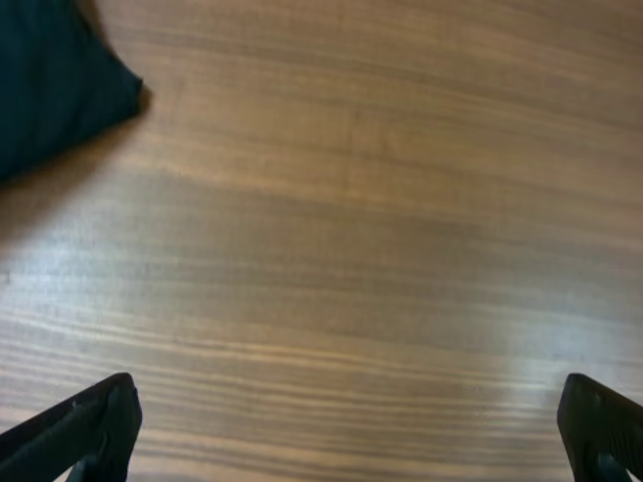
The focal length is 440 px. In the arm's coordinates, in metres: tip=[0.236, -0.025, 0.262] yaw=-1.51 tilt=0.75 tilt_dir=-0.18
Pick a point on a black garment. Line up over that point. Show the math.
Black garment: at (28, 87)
Where the gripper would land: (276, 370)
Gap right in the image: about -0.193 m
Gap up in the image: about 0.195 m
Image right, in the arm's axes = (cos(yaw), sin(yaw)) = (cos(-1.51), sin(-1.51)) = (0.061, -0.998)
Image up, in the arm's axes = (-sin(yaw), cos(yaw)) = (0.998, 0.061)
Move = gap right * image right + gap up * image up = -0.193 * (0.061, -0.998) + 0.195 * (0.998, 0.061) = (0.183, 0.205) m
Target = tip + move = (0.236, -0.025) + (0.183, 0.205) = (0.419, 0.180) m
Distance to move = sqrt(0.183^2 + 0.205^2) = 0.275 m
Lined up already (within 0.02 m)? 0.275 >= 0.02, so no
